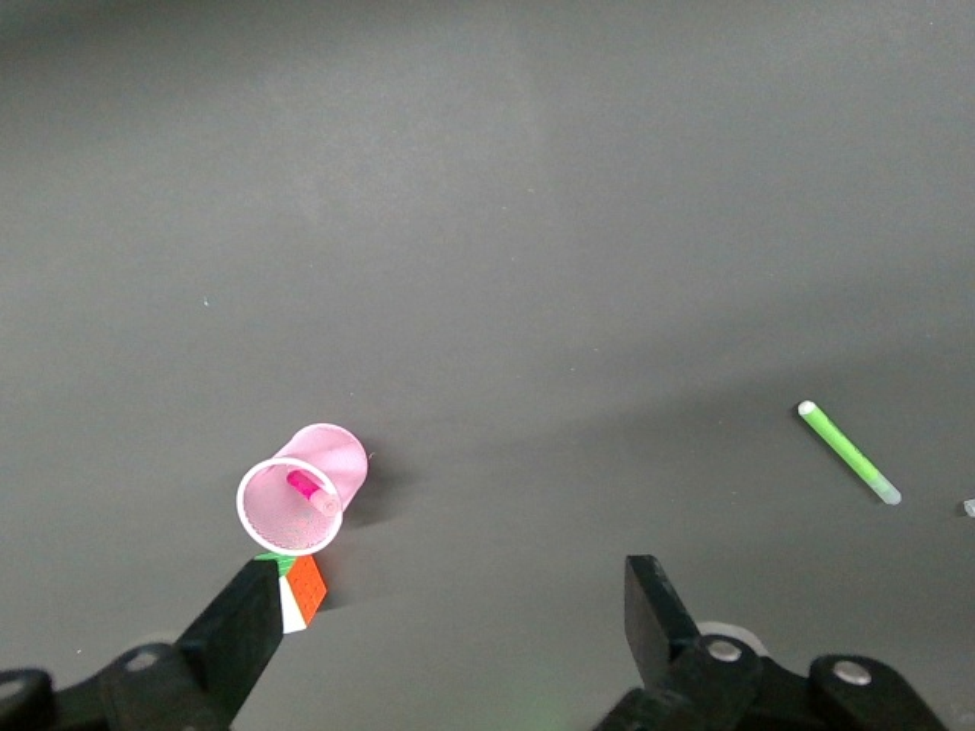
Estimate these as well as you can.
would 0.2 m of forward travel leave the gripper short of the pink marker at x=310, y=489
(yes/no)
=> yes
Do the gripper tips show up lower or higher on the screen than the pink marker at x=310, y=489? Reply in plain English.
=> The gripper tips are lower in the photo.
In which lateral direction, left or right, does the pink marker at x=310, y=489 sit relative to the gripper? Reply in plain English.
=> Left, that's it.
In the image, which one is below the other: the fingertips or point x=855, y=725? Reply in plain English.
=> In the image, point x=855, y=725 is below the fingertips.
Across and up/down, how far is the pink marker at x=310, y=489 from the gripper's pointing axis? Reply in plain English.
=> Move 0.150 m to the left and 0.072 m down.
